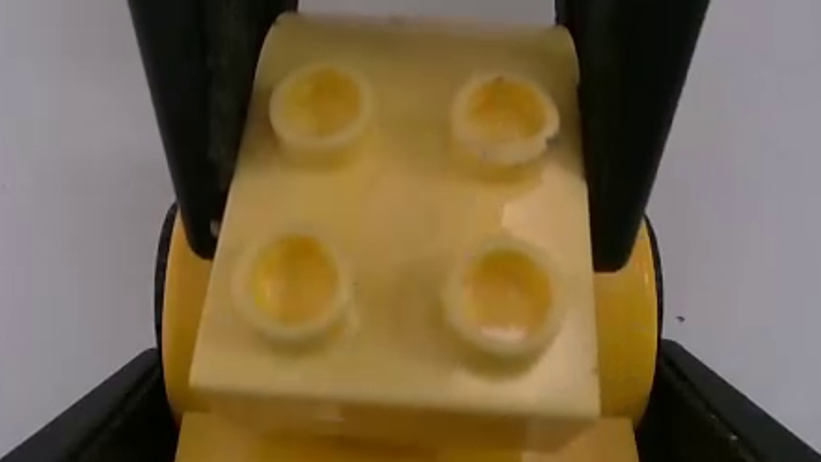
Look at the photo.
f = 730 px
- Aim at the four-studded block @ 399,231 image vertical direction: up
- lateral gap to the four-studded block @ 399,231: 1 mm left
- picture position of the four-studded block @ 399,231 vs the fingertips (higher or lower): higher
